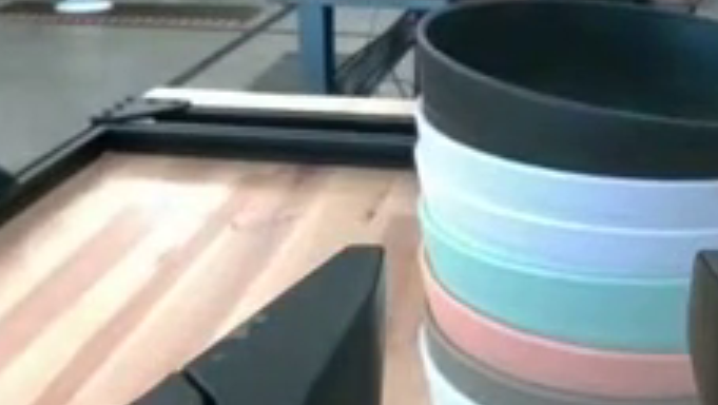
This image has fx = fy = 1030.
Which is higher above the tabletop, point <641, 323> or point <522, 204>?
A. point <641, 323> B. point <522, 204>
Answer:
B
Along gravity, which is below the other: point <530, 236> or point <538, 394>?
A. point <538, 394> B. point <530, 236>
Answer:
A
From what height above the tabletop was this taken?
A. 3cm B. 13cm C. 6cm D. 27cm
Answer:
D
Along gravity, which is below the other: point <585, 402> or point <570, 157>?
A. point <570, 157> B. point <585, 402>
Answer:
B
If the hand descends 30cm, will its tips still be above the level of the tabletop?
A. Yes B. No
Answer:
B
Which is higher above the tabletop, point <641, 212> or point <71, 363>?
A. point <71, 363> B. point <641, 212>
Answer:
B
